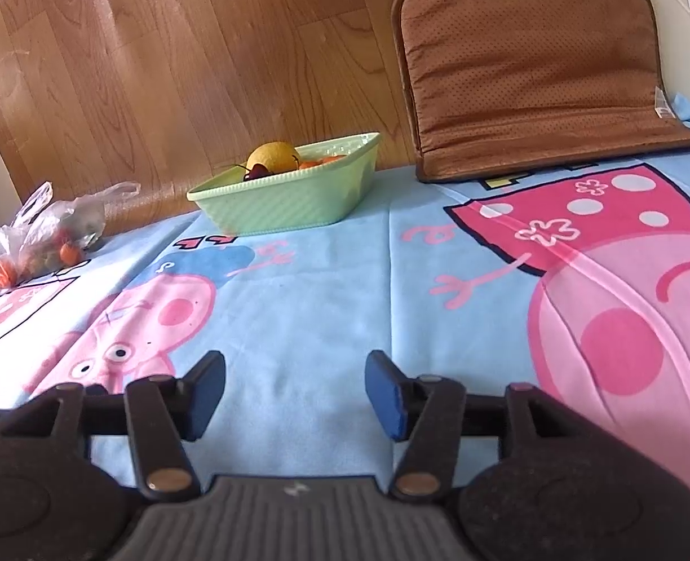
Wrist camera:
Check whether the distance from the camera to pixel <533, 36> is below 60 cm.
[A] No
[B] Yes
[B]
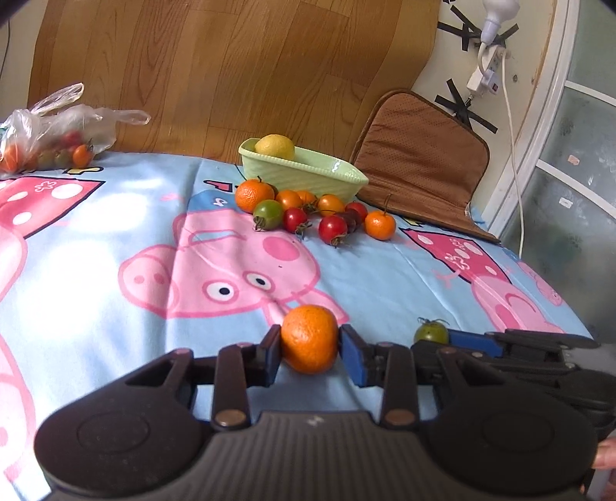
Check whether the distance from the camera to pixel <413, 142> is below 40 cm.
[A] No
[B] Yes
[A]
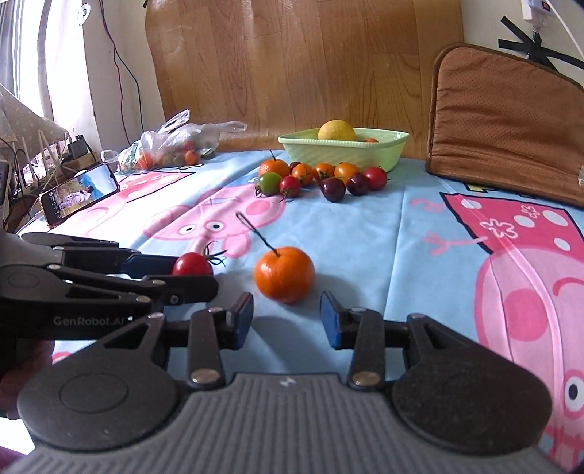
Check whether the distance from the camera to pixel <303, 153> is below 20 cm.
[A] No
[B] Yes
[A]
